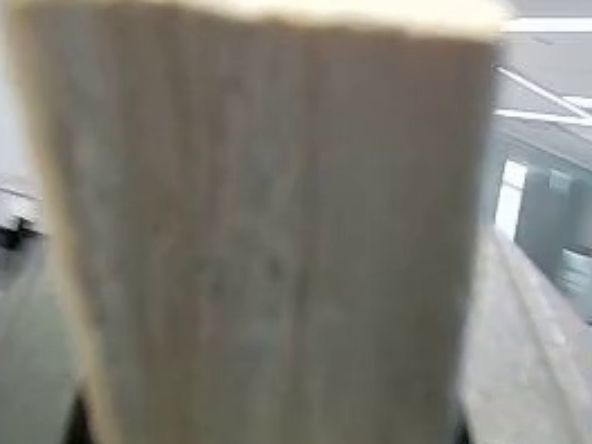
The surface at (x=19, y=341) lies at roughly 0.066 m from the camera.
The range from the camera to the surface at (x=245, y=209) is 0.052 m.
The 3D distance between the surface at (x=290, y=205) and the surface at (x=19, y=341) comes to 0.031 m.
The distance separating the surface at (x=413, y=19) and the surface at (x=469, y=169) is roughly 0.012 m.
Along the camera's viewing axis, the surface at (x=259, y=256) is 0.054 m out.
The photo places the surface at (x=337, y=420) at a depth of 0.059 m.
